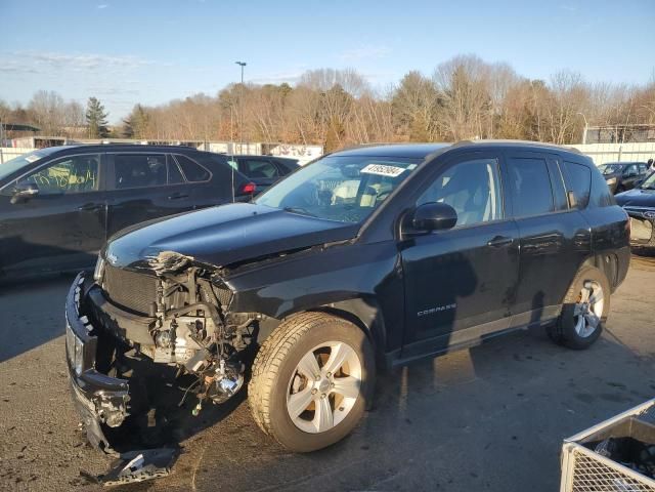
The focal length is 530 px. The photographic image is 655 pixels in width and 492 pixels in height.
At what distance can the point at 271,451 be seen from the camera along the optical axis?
10.6ft

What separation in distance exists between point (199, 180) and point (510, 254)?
4995 millimetres

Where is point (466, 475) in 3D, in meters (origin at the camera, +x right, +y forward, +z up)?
(0.79, 3.04, -1.30)

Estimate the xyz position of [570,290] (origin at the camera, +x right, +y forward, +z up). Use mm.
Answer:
(2198, 4820, -403)

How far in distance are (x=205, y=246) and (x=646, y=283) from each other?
23.9 feet

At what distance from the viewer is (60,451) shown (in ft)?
10.5

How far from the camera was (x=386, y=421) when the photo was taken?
143 inches

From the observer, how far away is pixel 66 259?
6.66 meters

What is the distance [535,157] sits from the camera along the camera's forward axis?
184 inches

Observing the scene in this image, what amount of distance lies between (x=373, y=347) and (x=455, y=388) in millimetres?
1107

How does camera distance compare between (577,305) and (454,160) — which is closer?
(454,160)

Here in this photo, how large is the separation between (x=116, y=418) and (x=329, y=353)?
1.24 meters

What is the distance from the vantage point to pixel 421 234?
12.0 ft

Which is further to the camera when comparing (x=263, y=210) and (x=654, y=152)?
(x=654, y=152)

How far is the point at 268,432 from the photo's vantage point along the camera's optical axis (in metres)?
3.05

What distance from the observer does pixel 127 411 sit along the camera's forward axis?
112 inches

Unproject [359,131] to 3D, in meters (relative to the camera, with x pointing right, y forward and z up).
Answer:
(3.59, 59.34, 12.70)

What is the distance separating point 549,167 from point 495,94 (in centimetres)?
6010

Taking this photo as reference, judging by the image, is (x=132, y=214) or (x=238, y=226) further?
(x=132, y=214)

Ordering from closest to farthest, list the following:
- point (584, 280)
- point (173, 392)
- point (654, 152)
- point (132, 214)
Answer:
1. point (173, 392)
2. point (584, 280)
3. point (132, 214)
4. point (654, 152)

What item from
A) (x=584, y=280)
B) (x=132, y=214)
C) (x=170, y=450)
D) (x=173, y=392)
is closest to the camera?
(x=170, y=450)

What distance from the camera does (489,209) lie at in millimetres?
4180

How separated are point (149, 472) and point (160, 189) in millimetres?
5166
